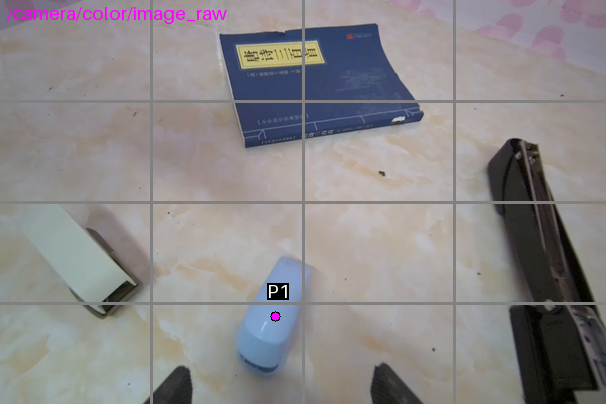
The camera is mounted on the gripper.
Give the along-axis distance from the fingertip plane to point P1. 3.4 centimeters.
